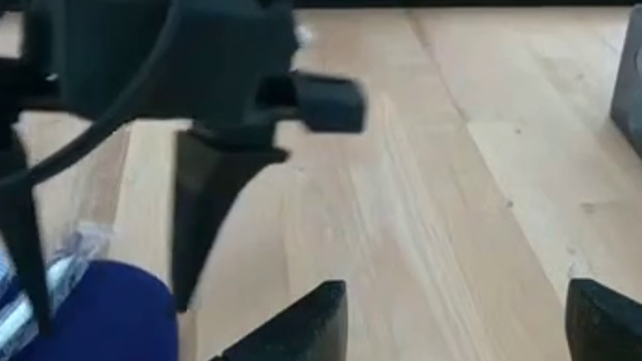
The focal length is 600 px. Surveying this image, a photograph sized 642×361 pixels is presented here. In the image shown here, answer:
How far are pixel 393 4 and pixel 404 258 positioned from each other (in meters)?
0.34

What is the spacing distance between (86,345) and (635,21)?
0.40 meters

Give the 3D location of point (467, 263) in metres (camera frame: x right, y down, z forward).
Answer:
(0.082, 0.047, 0.326)

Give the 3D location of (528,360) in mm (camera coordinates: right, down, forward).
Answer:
(100, 87, 277)

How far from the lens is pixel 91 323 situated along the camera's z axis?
0.29 meters

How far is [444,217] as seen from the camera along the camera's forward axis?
0.36m

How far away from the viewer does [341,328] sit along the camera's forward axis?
0.09 metres

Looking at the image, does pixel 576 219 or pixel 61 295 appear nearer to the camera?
pixel 61 295

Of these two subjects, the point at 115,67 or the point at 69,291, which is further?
the point at 69,291

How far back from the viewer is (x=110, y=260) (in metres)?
0.33

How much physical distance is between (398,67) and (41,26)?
1.133 feet

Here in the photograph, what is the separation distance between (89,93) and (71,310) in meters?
0.16

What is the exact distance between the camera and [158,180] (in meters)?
0.38

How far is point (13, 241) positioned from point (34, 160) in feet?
0.69

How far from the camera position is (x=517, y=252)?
333 millimetres

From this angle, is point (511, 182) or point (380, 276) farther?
point (511, 182)

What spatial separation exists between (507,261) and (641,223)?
99 mm

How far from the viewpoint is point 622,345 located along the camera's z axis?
7.8cm

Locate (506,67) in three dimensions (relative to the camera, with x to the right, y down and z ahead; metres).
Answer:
(0.161, -0.098, 0.507)

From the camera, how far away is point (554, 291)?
31.0cm

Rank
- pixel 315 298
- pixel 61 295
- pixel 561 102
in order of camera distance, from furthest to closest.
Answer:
1. pixel 561 102
2. pixel 61 295
3. pixel 315 298

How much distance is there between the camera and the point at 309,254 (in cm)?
33.4

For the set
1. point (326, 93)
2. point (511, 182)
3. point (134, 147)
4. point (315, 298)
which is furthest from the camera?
point (134, 147)
